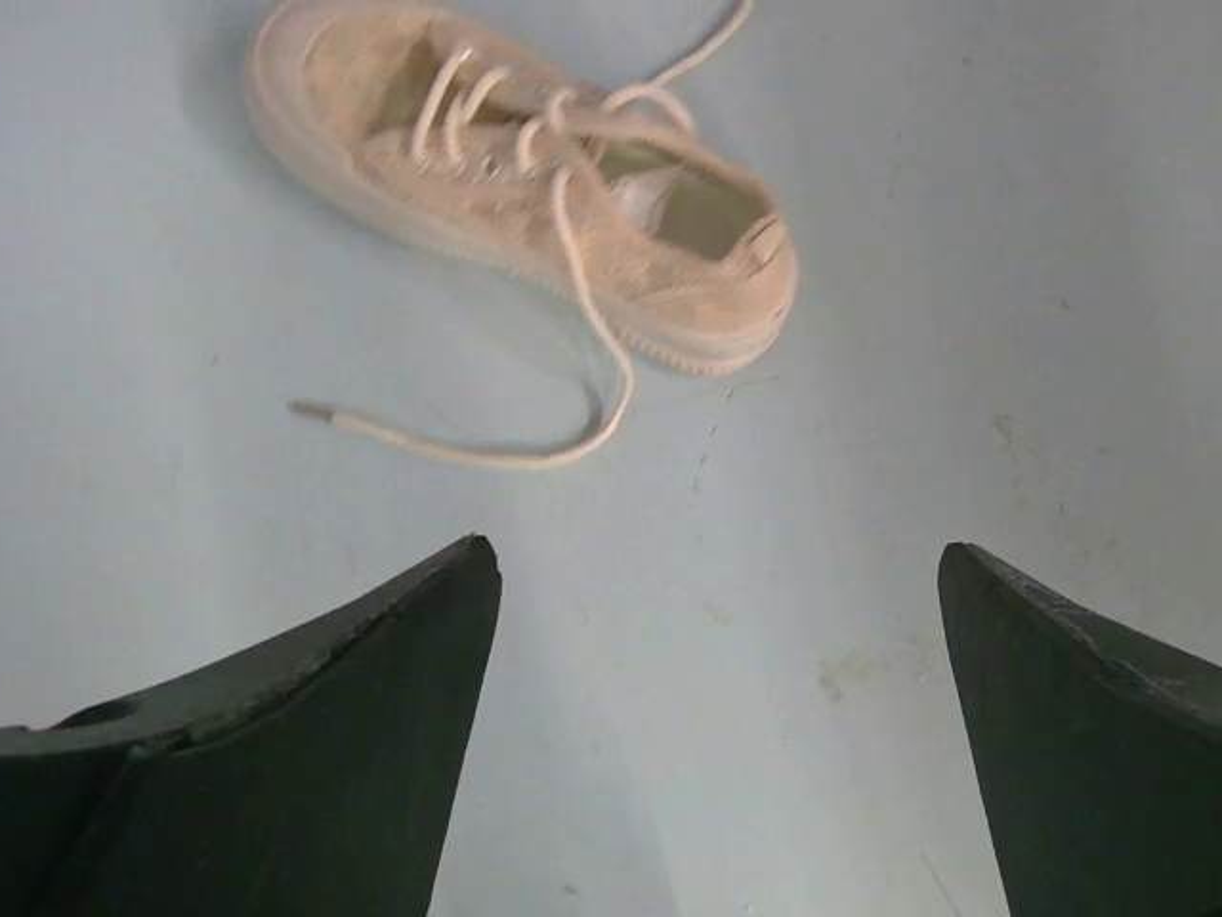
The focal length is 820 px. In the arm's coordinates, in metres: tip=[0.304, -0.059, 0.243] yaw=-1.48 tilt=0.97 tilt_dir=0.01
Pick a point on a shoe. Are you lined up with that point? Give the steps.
Shoe: pixel (529, 180)
Where the gripper would land if lowered straight down: (657, 542)
Error right in the picture ≈ -0.052 m
Error up in the picture ≈ 0.140 m
Picture right, in the arm's axes = (cos(yaw), sin(yaw)) = (cos(-1.48), sin(-1.48)) = (0.091, -0.996)
Picture up, in the arm's axes = (-sin(yaw), cos(yaw)) = (0.996, 0.091)
Move = error right * picture right + error up * picture up = -0.052 * (0.091, -0.996) + 0.140 * (0.996, 0.091) = (0.135, 0.065) m
Goal = tip + move = (0.304, -0.059) + (0.135, 0.065) = (0.439, 0.006) m
Distance to move = sqrt(0.135^2 + 0.065^2) = 0.150 m
Lined up (within 0.02 m)? 0.150 >= 0.02, so no
